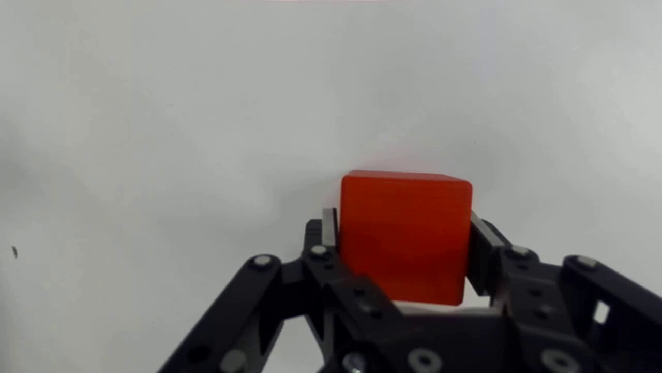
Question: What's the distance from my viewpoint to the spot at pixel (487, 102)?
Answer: Close to 17.8 cm.

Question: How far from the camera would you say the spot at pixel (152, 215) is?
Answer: Maybe 20.7 cm.

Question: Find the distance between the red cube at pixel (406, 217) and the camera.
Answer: Roughly 14.7 cm.

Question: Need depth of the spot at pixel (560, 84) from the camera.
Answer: Maybe 17.3 cm.

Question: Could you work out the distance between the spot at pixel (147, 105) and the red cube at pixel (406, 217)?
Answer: About 15.6 cm apart.

